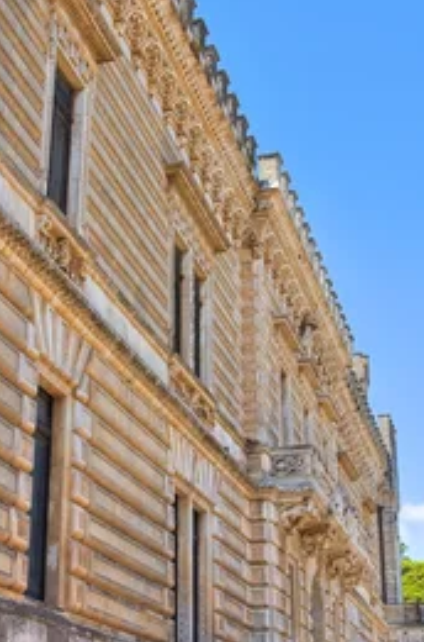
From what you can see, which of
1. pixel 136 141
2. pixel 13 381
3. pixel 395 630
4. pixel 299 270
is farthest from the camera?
pixel 395 630

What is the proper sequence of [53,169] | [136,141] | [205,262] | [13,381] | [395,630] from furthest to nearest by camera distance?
[395,630] → [205,262] → [136,141] → [53,169] → [13,381]

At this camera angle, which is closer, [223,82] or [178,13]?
[178,13]

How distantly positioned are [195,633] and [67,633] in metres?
6.14

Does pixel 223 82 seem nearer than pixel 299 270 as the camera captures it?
Yes

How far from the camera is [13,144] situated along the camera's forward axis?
11409 mm

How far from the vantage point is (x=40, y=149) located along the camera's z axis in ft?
40.1

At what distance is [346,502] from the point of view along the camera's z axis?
94.0ft

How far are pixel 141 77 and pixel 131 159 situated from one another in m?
1.81

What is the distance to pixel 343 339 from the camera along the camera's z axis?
35212 mm

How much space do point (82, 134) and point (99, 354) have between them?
2785 millimetres

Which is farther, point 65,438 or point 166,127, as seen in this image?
point 166,127

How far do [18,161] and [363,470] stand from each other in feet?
104

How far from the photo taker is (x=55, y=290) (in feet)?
38.3

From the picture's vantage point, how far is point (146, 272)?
1574 cm

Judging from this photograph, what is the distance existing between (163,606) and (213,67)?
11.2m

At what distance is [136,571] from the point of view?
44.8 ft

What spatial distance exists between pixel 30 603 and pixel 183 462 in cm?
627

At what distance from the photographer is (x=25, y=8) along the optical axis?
12.1m

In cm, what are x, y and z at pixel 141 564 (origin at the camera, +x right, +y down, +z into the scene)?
(-87, 300, 1384)

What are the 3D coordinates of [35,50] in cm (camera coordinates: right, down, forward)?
(-199, -305, 1238)

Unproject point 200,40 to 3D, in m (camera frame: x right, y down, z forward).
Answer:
(-0.21, -5.35, 20.88)

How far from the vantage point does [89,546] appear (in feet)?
40.0
